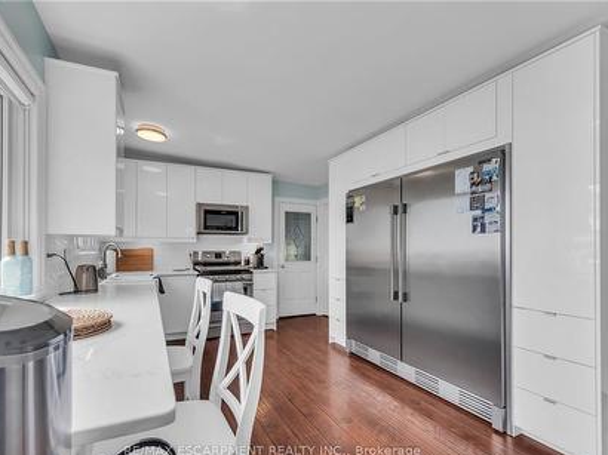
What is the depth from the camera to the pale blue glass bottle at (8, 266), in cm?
134.7
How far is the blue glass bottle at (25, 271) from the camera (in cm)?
138.7
